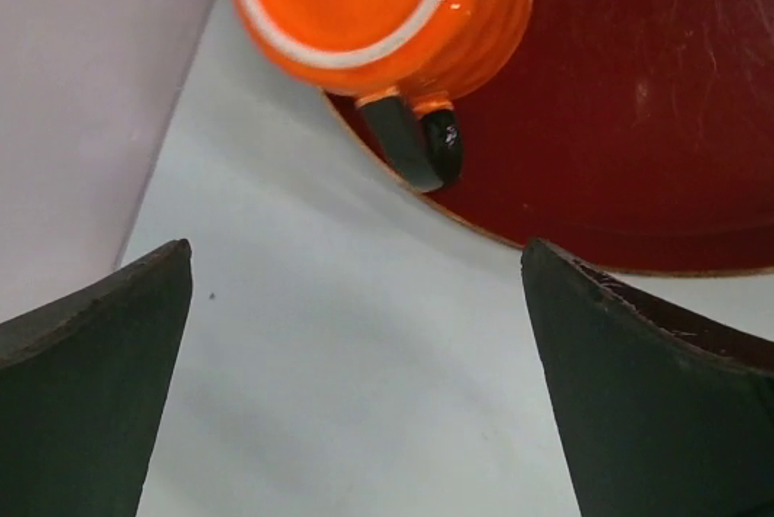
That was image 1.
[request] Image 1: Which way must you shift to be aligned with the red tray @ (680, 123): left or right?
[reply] right
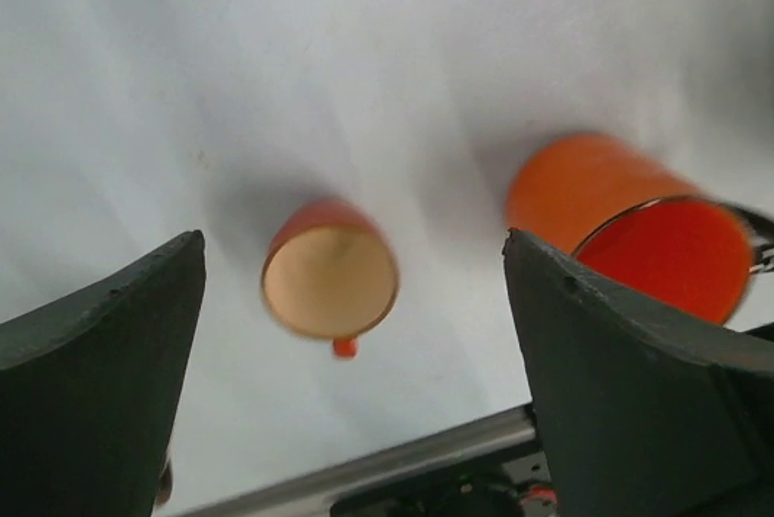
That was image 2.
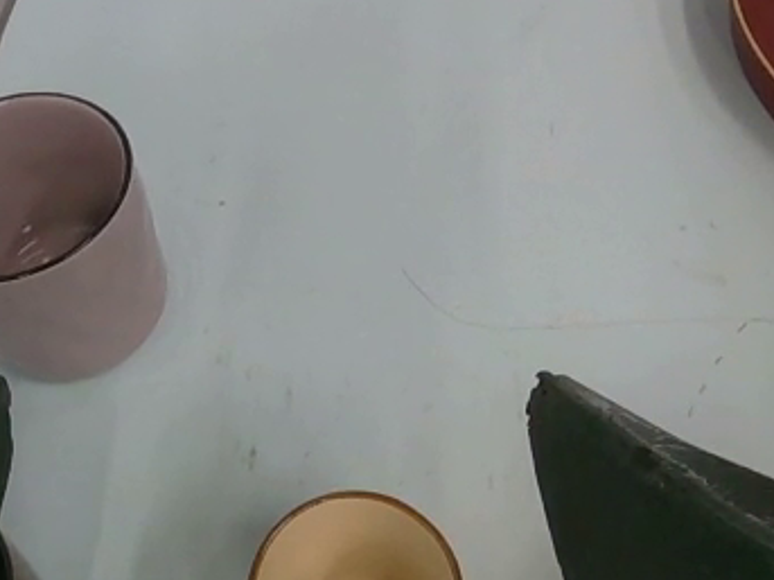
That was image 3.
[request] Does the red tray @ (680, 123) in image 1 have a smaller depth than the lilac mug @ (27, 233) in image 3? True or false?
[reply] true
